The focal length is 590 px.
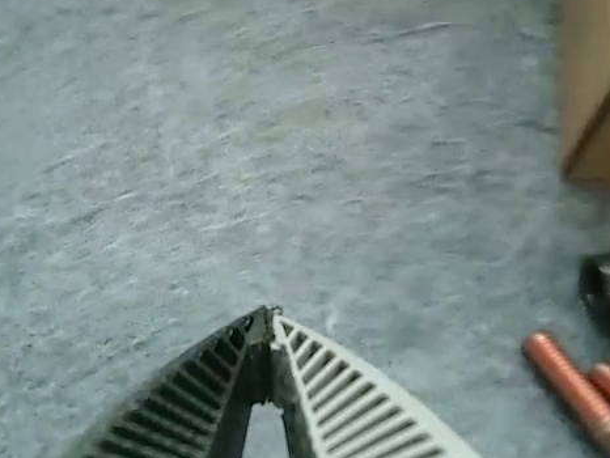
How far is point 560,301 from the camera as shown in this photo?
0.17 meters

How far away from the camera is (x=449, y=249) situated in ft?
0.60

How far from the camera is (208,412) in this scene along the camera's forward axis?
96 mm

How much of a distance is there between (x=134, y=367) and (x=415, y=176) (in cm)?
10.7

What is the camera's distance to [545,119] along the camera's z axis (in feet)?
0.66

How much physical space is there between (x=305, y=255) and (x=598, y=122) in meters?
0.09

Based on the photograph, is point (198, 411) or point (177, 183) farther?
point (177, 183)

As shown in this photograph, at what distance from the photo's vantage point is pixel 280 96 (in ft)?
0.70

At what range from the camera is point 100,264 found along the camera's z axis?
19.1 cm

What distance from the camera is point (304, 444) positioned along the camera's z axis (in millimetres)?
95

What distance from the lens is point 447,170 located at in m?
0.20

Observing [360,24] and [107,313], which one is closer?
[107,313]

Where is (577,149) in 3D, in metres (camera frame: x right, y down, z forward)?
(0.081, -0.024, 0.177)

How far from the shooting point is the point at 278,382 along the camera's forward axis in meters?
0.12

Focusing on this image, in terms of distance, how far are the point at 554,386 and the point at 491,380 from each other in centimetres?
1.6

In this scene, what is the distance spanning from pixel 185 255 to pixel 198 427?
4.00 inches

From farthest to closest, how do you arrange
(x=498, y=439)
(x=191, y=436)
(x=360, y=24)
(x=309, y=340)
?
(x=360, y=24)
(x=498, y=439)
(x=309, y=340)
(x=191, y=436)

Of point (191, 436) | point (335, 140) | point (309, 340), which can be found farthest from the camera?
point (335, 140)

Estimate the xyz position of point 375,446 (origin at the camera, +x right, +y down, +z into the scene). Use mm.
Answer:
(11, 33, 89)

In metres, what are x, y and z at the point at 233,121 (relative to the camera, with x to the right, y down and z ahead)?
(-0.025, -0.039, 0.211)

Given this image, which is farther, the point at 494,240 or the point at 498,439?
the point at 494,240

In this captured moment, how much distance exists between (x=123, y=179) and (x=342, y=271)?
83 mm

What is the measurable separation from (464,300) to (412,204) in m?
0.04
